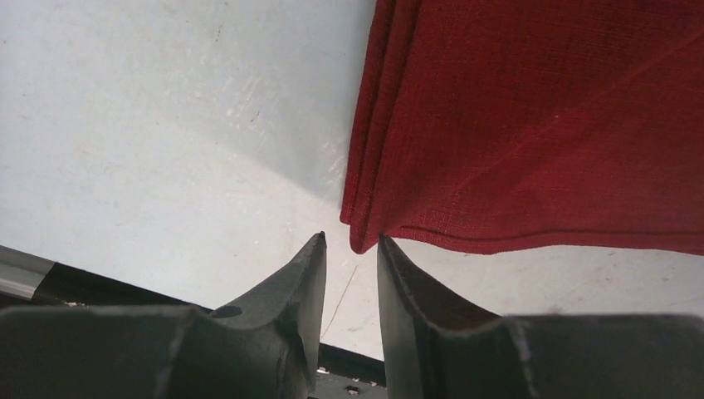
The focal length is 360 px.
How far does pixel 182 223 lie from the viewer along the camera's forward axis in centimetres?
16.4

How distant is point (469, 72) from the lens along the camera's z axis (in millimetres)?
125

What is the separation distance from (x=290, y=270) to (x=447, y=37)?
90 millimetres

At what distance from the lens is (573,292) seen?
0.761 ft

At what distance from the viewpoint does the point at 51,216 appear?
155 mm

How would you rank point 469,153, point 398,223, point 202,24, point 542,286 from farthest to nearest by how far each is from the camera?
1. point 542,286
2. point 398,223
3. point 469,153
4. point 202,24

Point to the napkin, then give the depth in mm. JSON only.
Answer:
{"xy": [540, 117], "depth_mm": 131}

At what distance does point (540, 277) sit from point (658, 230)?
6.6 centimetres

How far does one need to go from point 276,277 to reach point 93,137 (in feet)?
0.32

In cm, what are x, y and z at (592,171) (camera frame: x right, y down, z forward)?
(11.0, -1.3, 16.4)

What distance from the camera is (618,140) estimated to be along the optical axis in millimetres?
154

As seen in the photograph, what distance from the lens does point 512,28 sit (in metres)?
0.12

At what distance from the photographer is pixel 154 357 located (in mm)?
31

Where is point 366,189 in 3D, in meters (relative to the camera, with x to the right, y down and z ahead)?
(0.005, -0.004, 0.154)

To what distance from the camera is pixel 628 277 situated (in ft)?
0.75

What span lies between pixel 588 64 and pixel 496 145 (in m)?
0.04

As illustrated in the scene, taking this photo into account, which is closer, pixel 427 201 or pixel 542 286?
pixel 427 201
